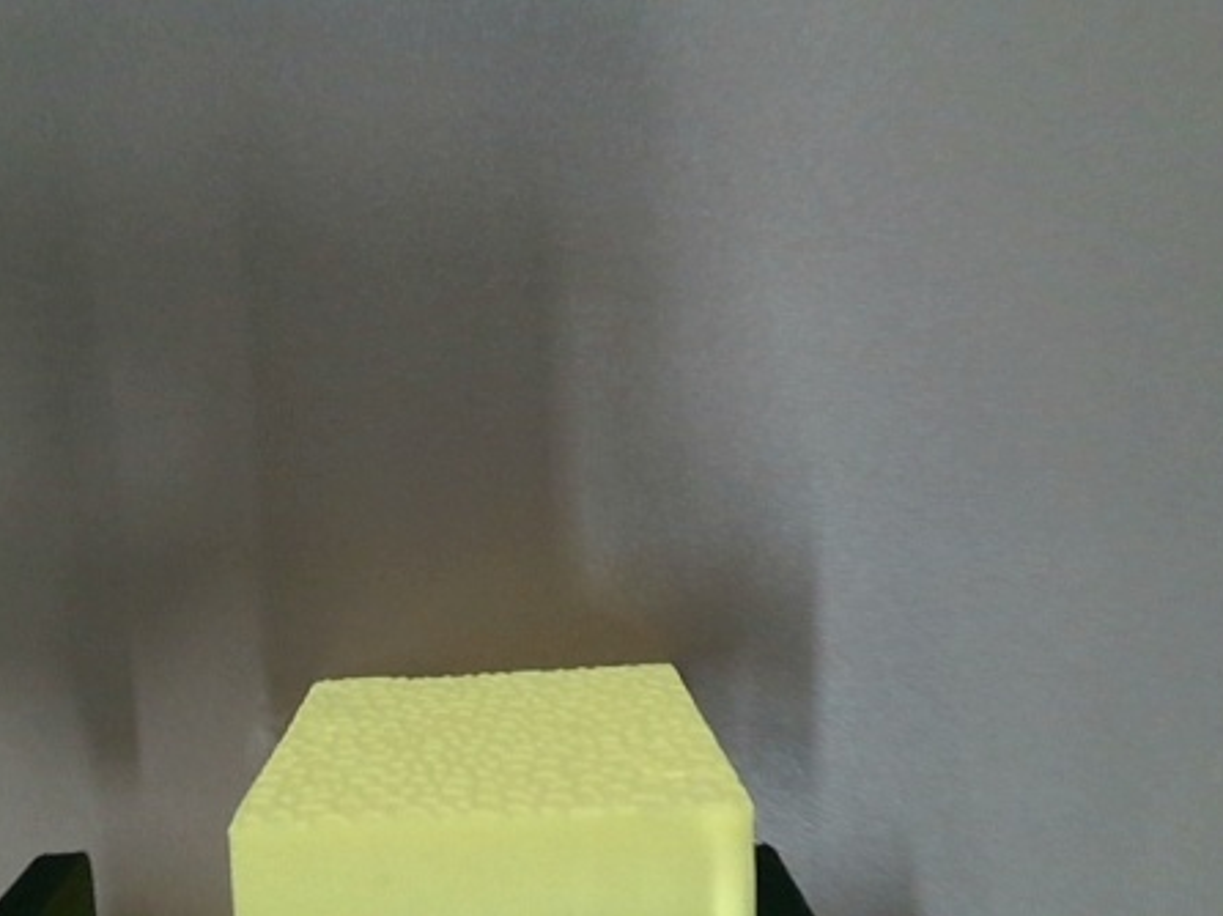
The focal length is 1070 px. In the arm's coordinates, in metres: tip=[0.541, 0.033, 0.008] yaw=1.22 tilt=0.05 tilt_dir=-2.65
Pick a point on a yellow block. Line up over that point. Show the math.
Yellow block: at (492, 870)
Going straight down, the gripper lands at: (408, 870)
Gap right in the picture ≈ 0.014 m
Gap up in the picture ≈ 0.021 m
Picture right, in the arm's axes = (cos(yaw), sin(yaw)) = (cos(1.22), sin(1.22)) = (0.344, 0.939)
Picture up, in the arm's axes = (-sin(yaw), cos(yaw)) = (-0.939, 0.344)
Move = gap right · picture right + gap up · picture up = 0.014 · (0.344, 0.939) + 0.021 · (-0.939, 0.344) = (-0.015, 0.020) m
New position = tip + move = (0.541, 0.033) + (-0.015, 0.020) = (0.526, 0.053) m
Distance to move = √((-0.015)² + 0.020²) = 0.025 m
Lined up before the move (within 0.02 m)? 0.025 ≥ 0.02, so no
